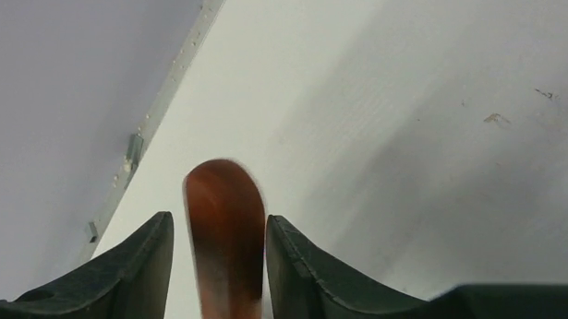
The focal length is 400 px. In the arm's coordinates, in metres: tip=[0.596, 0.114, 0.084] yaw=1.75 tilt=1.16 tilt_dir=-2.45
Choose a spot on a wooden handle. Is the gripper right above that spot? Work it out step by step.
Wooden handle: at (224, 266)
Going straight down, the gripper lands at: (326, 215)
Error right in the picture ≈ 0.012 m, after correcting for the viewing angle (in raw pixels, the point is left of the landing spot)
Error up in the picture ≈ -0.014 m
Picture right, in the arm's axes = (cos(yaw), sin(yaw)) = (cos(1.75), sin(1.75)) = (-0.178, 0.984)
Picture up, in the arm's axes = (-sin(yaw), cos(yaw)) = (-0.984, -0.178)
Move = error right · picture right + error up · picture up = 0.012 · (-0.178, 0.984) + (-0.014) · (-0.984, -0.178) = (0.012, 0.014) m
Target = tip + move = (0.596, 0.114) + (0.012, 0.014) = (0.608, 0.128) m
Length of the move = √(0.012² + 0.014²) = 0.018 m
Lined up (within 0.02 m)? 0.018 < 0.02, so yes
